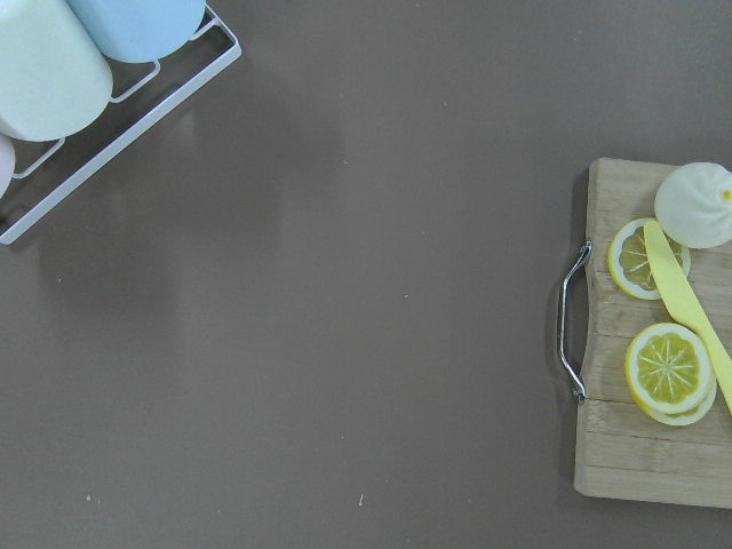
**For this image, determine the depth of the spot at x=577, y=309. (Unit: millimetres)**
389

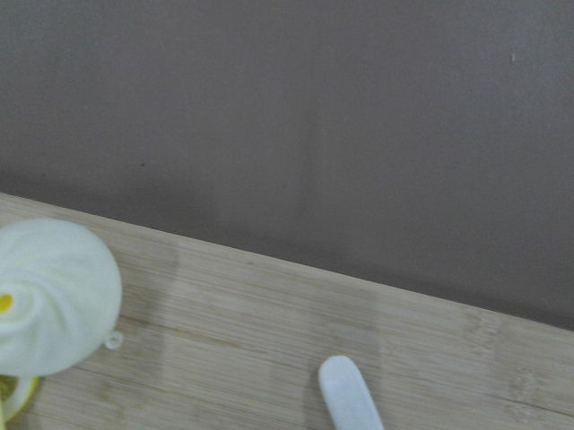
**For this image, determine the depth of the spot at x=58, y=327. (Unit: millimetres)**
141

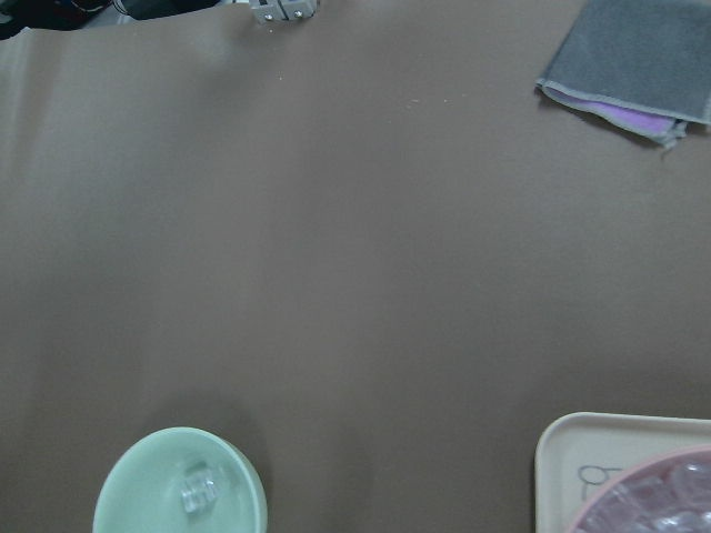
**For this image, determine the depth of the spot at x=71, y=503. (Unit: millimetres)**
449

